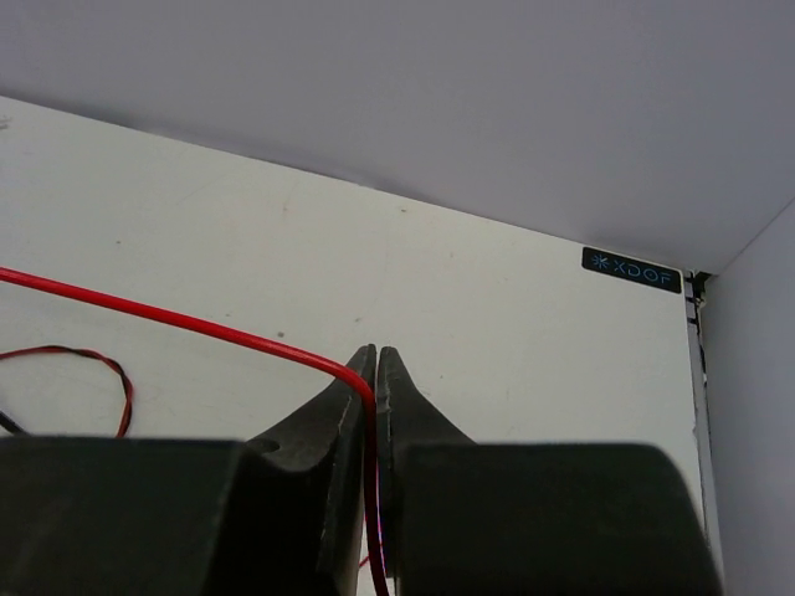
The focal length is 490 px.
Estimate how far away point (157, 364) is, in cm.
43.0
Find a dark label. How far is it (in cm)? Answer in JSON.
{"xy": [600, 261], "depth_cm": 54.3}
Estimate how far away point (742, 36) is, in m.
0.36
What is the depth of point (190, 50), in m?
0.51
